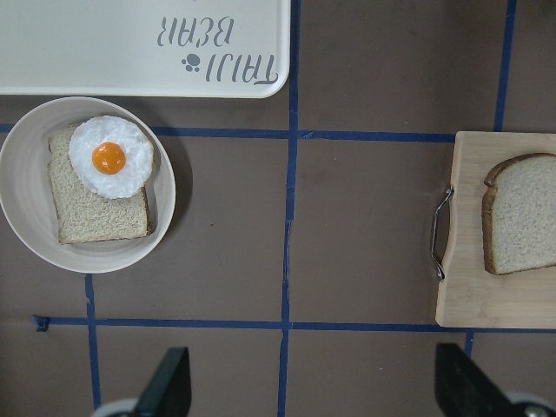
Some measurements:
What left/right and up/down correction puts the bread @ [519, 195] dead ahead of the jaws, in cm?
25.9 centimeters right and 4.5 centimeters up should do it.
What's the vertical misalignment between the gripper heading and the plate @ [26, 195], seen in the wrist cam, in cm?
I'd say 4.4 centimeters up.
how much further forward from the gripper tips to the plate @ [26, 195]
I need it in cm.
Around 31.2 centimeters forward.
